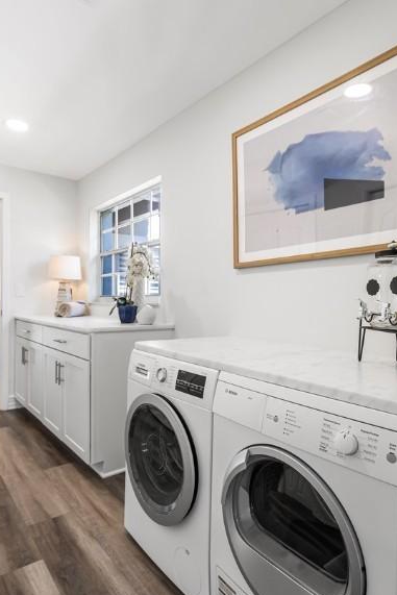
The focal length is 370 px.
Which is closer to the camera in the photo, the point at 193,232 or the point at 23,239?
the point at 193,232

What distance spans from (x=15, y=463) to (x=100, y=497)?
79 cm

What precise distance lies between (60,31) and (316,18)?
1.25 meters

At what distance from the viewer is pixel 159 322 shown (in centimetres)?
284

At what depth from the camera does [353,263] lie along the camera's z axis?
1.63 m

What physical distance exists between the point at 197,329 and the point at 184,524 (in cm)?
128

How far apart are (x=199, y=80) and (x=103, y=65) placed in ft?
1.88

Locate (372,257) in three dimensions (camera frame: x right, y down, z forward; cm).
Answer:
(73, -17, 157)

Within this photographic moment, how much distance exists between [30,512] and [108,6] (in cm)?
251

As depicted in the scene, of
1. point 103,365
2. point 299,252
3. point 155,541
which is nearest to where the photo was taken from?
point 155,541

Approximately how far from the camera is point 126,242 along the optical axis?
3.56 metres

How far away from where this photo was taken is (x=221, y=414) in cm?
121

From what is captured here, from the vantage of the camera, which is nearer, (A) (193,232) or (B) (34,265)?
(A) (193,232)

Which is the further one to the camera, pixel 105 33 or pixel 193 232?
pixel 193 232

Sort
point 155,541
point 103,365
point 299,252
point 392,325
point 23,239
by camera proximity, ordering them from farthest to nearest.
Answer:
point 23,239 > point 103,365 > point 299,252 > point 155,541 > point 392,325

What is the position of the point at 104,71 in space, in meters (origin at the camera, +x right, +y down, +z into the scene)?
(-0.55, -1.33, 2.18)

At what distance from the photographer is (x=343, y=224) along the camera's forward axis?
1.66m

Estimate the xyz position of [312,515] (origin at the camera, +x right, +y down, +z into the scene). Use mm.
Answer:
(313, 602, 1020)

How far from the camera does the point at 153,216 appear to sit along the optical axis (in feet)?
10.2

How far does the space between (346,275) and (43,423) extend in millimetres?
2611

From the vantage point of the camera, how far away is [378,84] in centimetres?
152

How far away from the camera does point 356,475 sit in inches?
32.9

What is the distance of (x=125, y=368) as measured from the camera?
2412mm
